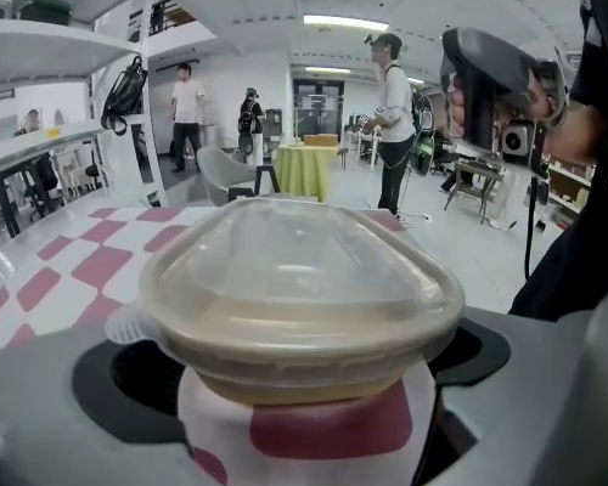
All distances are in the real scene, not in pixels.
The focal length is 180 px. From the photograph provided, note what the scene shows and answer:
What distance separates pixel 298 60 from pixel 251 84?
1205 mm

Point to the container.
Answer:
[299,287]

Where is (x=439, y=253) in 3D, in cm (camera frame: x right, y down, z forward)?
(127.7, 13.0, 150.2)

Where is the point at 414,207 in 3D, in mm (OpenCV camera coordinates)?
(1544, -474, 2289)

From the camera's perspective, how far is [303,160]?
1366 millimetres

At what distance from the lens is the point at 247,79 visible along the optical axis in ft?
8.21

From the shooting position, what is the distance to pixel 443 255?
4.827 ft

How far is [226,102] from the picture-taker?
106.14 inches

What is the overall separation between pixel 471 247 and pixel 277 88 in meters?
3.91

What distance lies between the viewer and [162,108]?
2.40m

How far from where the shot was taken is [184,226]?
223 mm

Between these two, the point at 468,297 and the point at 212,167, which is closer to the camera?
the point at 212,167

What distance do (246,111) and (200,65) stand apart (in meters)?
1.55

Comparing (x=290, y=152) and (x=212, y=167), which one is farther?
(x=290, y=152)

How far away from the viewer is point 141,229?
0.21 m

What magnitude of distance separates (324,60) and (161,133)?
3.64m

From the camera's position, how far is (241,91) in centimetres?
262.2

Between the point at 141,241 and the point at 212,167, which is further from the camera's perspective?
the point at 212,167
